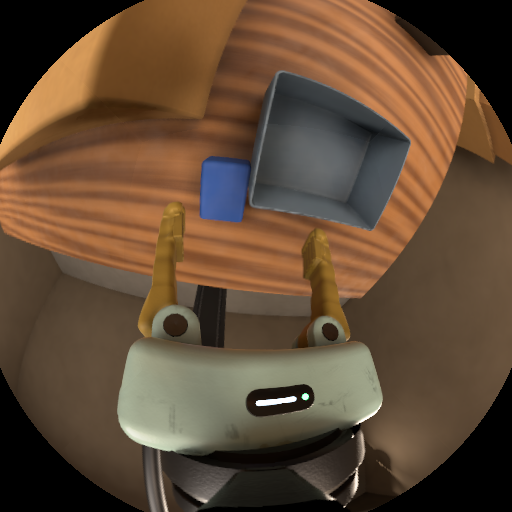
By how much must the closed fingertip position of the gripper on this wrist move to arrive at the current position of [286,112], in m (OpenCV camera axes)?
(0.043, -0.149, 0.014)

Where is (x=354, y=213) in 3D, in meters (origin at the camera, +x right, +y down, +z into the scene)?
(0.141, -0.061, 0.207)

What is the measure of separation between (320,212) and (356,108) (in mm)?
125

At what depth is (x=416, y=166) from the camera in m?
0.177

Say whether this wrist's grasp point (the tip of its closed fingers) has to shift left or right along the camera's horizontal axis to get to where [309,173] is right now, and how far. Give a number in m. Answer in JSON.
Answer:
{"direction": "right", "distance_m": 0.079}

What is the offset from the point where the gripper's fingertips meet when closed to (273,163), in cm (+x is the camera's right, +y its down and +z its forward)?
(2.9, -9.7, 6.0)

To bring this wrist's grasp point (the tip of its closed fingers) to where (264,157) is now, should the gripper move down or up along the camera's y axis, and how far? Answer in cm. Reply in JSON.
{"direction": "up", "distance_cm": 10.2}

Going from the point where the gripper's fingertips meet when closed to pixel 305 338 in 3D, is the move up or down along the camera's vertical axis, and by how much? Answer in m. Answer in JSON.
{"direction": "down", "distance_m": 0.060}

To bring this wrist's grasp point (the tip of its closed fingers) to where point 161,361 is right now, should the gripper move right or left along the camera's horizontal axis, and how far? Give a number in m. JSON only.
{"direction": "left", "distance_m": 0.018}

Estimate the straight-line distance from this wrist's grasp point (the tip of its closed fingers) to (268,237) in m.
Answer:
0.145

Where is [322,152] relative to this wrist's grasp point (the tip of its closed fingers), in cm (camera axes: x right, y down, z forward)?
(9.4, -11.5, 4.8)

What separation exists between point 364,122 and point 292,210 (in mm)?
154

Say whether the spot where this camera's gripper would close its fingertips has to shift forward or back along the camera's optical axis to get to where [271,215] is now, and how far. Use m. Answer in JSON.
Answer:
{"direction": "forward", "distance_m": 0.115}

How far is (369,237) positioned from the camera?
0.286m

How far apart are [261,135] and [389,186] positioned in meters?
0.158

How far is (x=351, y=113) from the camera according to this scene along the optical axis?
0.118 m

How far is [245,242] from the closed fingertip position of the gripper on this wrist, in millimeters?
146

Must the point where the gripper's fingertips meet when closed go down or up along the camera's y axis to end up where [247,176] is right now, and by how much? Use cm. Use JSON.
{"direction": "up", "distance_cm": 6.4}

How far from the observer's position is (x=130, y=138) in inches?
5.69

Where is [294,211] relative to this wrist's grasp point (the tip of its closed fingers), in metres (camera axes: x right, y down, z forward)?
(0.044, -0.022, 0.026)
